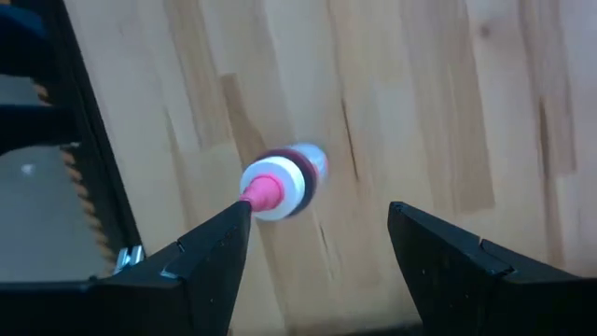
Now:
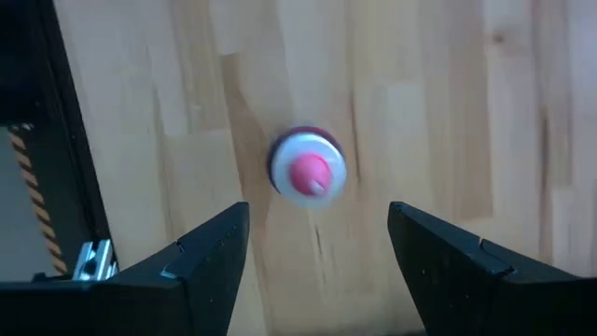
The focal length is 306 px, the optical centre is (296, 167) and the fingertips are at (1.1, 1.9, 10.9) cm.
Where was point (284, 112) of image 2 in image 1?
[282, 122]
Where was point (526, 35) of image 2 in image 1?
[515, 25]
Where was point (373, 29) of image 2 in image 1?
[358, 35]
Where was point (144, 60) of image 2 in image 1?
[155, 84]
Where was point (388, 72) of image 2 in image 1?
[376, 75]
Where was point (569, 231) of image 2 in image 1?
[578, 216]
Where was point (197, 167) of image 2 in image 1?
[209, 178]
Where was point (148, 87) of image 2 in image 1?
[161, 107]
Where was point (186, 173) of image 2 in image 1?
[199, 184]
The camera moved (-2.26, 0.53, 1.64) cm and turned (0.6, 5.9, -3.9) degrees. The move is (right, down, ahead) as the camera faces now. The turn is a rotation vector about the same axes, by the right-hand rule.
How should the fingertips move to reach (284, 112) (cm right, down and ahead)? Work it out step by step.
In image 1: (282, 122)
Lens distortion: small
Corrected for the turn = (282, 122) rotated by (-0.6, -5.9, 3.9) degrees = (253, 123)
Disparity in x = 253 - 284 = -31 px
Pixels from centre = 253 - 296 = -43 px
Depth = (focal length * move right - pixels from centre * move ahead) / disparity = (306 * (-2.26) - (-43) * 1.64) / (-31) = (-691.56 - (-70.52)) / (-31) = -621.04 / (-31) = 20.0 cm
Right of the camera = (x - centre x) * depth / focal length = (284 - 296) * 20.0 / 306 = -0.8 cm
Down from the camera = (y - centre y) * depth / focal length = (112 - 167) * 20.0 / 306 = -3.6 cm
Offset = (right, down, depth) - fingertips = (-0.8, -3.6, 20.0) - (1.1, 1.9, 10.9) = (-1.9, -5.5, 9.1) cm
Between the fingers? no
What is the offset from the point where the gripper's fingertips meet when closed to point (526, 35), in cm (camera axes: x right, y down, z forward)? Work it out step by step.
In image 1: (515, 25)
Lens distortion: small
Corrected for the turn = (515, 25) rotated by (-0.6, -5.9, 3.9) degrees = (478, 51)
Disparity in x = 478 - 526 = -48 px
Pixels from centre = 478 - 296 = 182 px
Depth = (focal length * move right - pixels from centre * move ahead) / disparity = (306 * (-2.26) - 182 * 1.64) / (-48) = (-691.56 - 298.48) / (-48) = -990.04 / (-48) = 20.6 cm
Right of the camera ~ 15.7 cm
Down from the camera ~ -9.0 cm
Offset = (right, down, depth) - fingertips = (15.7, -9.0, 20.6) - (1.1, 1.9, 10.9) = (14.6, -10.9, 9.7) cm
Between the fingers? no
